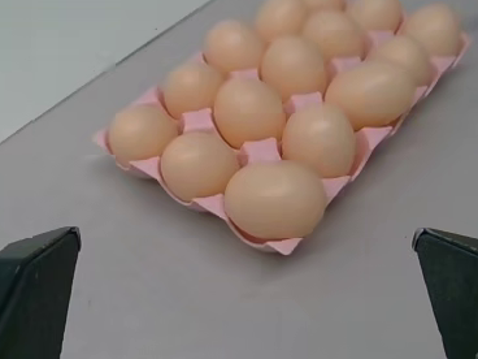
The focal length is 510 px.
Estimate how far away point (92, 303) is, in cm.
25.4
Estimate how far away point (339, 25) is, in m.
0.32
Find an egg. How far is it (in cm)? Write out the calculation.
Pixel: (274, 198)
Edge pixels: (224, 200), (326, 200)
Apparent size = 326 − 224 = 102 px
Physical size ≈ 4.9 cm
Distance = focal length × physical size ÷ apparent size = 510 × 4.9 ÷ 102 = 24.5 cm
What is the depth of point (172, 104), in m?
0.30
